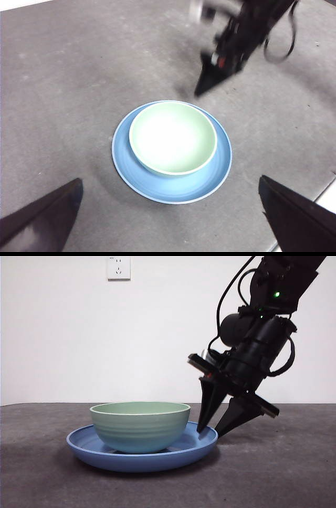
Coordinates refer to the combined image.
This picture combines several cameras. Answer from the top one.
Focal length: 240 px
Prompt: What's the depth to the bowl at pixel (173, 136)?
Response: 0.43 metres

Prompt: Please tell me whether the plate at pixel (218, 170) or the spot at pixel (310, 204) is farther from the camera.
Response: the plate at pixel (218, 170)

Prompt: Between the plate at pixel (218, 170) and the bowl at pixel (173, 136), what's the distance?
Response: 0.10 metres

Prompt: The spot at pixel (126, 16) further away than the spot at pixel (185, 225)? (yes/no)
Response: yes

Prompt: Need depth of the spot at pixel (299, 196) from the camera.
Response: 0.10 metres

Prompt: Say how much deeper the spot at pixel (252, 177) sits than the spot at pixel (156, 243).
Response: 0.08 metres

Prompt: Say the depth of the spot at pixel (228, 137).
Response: 0.45 metres

